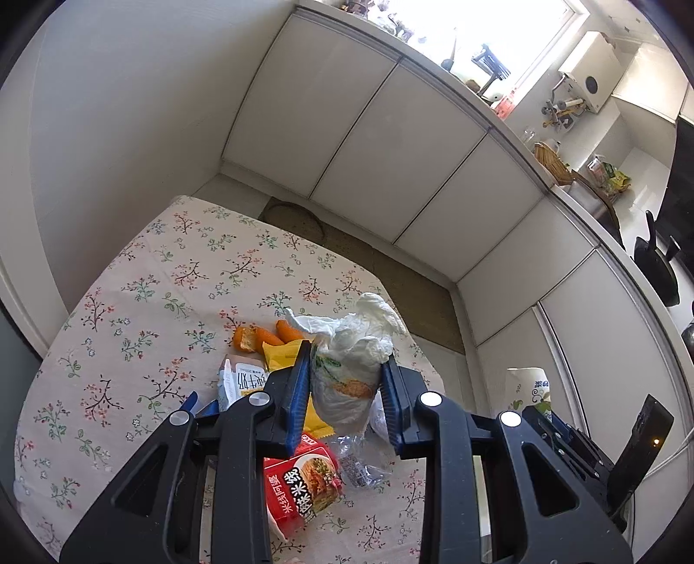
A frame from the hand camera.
(1) Estimate the real-world distance between the crumpled white plastic wrapper @ 347,369 and the floral-cloth table @ 152,282. Tell me briefly.
Solution: Straight line: 32.5 cm.
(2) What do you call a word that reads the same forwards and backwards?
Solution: A palindrome
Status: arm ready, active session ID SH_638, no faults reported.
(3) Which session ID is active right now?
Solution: SH_638
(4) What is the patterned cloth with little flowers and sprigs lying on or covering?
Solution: The table
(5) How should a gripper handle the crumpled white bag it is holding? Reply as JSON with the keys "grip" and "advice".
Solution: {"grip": "gentle", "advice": "Hold it lightly and move slowly so the thin, crumpled material doesn't tear or slip."}
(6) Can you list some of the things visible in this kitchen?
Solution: Table, floral cloth, cabinets, black pan, red packet, crumpled white bag, gripper
